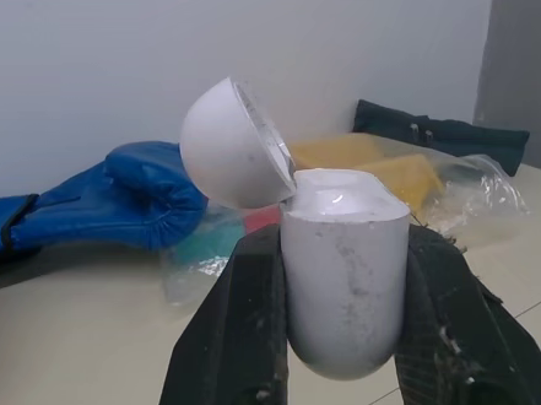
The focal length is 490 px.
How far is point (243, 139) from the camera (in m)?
0.073
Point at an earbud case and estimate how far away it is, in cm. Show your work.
Pixel: (344, 281)
Opposite edges: (230, 79), (393, 348)
Size in the image = sqrt((393 - 230)**2 + (348 - 79)**2) = 315 px
Real size ~ 5.0 cm
Depth = focal length * real size / size in the image = 490 * 5.0 / 315 = 7.8 cm
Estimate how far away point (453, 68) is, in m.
0.883
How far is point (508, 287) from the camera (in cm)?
44.0
